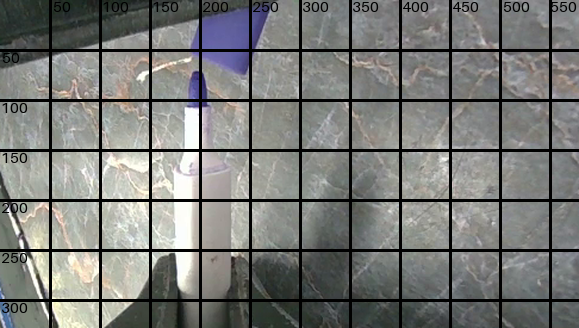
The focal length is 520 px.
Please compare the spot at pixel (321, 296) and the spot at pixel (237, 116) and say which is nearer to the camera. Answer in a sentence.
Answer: Checking the spot at pixel (321, 296) against the spot at pixel (237, 116), the one with less depth is the spot at pixel (321, 296).
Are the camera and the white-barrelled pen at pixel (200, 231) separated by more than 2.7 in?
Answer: yes
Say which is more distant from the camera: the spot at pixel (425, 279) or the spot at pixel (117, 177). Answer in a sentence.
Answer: When the spot at pixel (425, 279) and the spot at pixel (117, 177) are compared by camera distance, the farther is the spot at pixel (117, 177).
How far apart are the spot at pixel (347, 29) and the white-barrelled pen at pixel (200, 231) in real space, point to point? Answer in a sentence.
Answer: The distance from the spot at pixel (347, 29) to the white-barrelled pen at pixel (200, 231) is 2.3 in.
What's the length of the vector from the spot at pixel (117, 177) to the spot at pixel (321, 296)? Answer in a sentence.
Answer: The distance from the spot at pixel (117, 177) to the spot at pixel (321, 296) is 4.3 in.
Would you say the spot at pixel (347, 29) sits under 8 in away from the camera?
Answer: yes
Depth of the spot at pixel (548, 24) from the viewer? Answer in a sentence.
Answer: Judging by eye, the spot at pixel (548, 24) is 3.8 in from the camera.
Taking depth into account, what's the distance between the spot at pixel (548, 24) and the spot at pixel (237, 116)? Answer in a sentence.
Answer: Measured in 3D, the distance from the spot at pixel (548, 24) to the spot at pixel (237, 116) is 3.2 in.
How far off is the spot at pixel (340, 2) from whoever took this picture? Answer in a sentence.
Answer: The range from the camera to the spot at pixel (340, 2) is 5.0 in.
